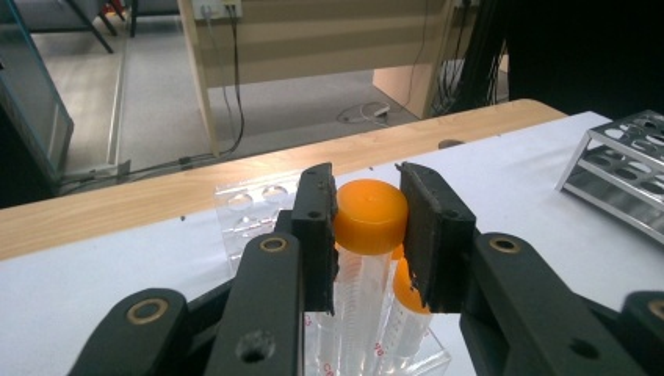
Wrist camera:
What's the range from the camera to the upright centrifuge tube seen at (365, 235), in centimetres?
9.6 centimetres.
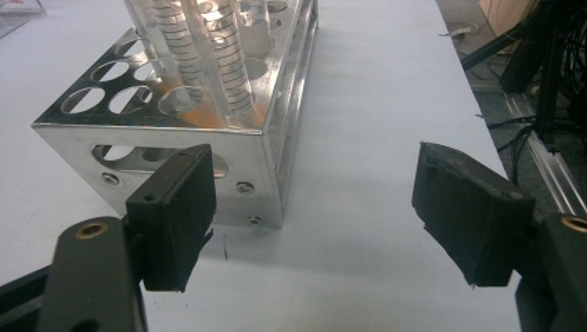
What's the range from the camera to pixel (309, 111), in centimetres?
23.6 centimetres.
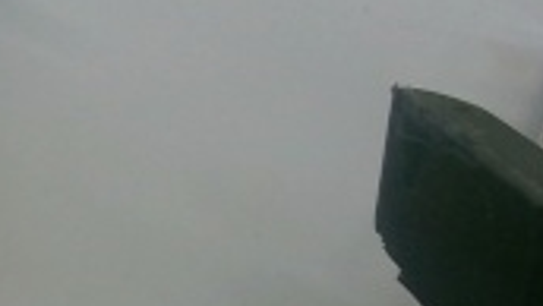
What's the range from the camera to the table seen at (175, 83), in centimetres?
30.4 centimetres.
